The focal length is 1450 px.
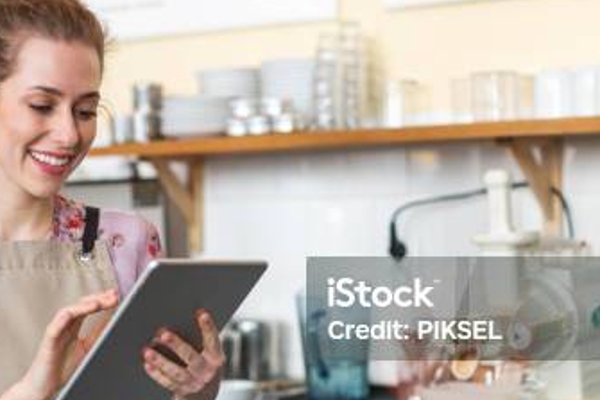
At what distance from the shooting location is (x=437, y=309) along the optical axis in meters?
1.62

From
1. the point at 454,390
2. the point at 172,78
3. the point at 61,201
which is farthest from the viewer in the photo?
the point at 172,78

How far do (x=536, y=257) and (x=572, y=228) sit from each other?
32 cm

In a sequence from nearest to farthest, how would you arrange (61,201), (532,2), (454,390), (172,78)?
1. (61,201)
2. (454,390)
3. (532,2)
4. (172,78)

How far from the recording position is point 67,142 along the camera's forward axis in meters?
1.59

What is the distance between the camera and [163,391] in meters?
1.57

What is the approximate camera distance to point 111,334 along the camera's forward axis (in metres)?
1.40

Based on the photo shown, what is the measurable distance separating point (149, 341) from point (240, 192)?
154 centimetres

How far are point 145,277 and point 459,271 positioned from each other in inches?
19.4

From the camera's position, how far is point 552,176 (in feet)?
8.51

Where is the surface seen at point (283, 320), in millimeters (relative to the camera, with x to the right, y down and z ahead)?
(-33, 243, 2936)

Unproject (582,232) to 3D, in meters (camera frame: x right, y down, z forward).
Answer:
(0.50, 0.06, 2.59)

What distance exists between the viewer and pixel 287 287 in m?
2.94

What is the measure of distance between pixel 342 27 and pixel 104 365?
142 centimetres

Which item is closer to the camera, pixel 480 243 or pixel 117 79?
pixel 480 243

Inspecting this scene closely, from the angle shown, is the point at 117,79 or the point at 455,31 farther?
the point at 117,79

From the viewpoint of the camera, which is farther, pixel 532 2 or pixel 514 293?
pixel 532 2

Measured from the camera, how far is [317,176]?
2898mm

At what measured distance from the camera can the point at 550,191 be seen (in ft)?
8.52

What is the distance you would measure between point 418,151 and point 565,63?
0.35 metres

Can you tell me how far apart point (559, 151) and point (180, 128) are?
2.33 ft

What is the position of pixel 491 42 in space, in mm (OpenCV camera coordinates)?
(344, -284, 2628)

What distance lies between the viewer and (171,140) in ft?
9.15
